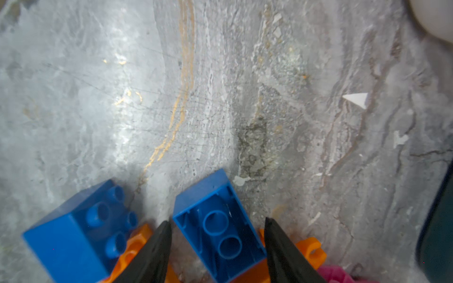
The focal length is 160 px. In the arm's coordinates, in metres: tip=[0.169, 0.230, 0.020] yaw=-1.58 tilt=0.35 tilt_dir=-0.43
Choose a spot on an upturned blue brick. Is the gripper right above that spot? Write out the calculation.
Upturned blue brick: pixel (220, 235)
Spot straight below the gripper: (213, 229)
Error right in the picture ≈ 0.003 m
Error up in the picture ≈ 0.003 m
Picture right, in the arm's axes = (cos(yaw), sin(yaw)) = (cos(-1.58), sin(-1.58)) = (-0.009, -1.000)
Picture up, in the arm's axes = (-sin(yaw), cos(yaw)) = (1.000, -0.009)
Move = error right * picture right + error up * picture up = 0.003 * (-0.009, -1.000) + 0.003 * (1.000, -0.009) = (0.003, -0.003) m
Goal = tip + move = (0.169, 0.230) + (0.003, -0.003) = (0.172, 0.227) m
Length of the move = sqrt(0.003^2 + (-0.003)^2) = 0.004 m
Lined up (within 0.02 m)? 0.004 < 0.02, so yes
